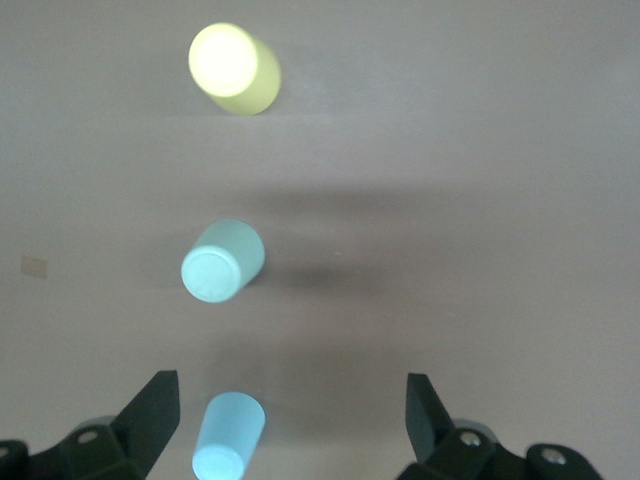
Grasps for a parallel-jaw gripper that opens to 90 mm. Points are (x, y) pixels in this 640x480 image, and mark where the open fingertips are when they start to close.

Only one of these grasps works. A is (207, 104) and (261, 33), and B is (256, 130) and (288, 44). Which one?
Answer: A

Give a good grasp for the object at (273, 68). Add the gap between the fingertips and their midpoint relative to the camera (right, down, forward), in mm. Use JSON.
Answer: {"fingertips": [[208, 108], [264, 31]], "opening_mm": 84, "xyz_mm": [-78, -153, 345]}

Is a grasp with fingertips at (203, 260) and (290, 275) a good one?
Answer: No

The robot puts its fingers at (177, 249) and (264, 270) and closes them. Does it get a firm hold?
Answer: Yes

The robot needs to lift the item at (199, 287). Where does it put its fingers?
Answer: [[187, 234], [253, 290]]

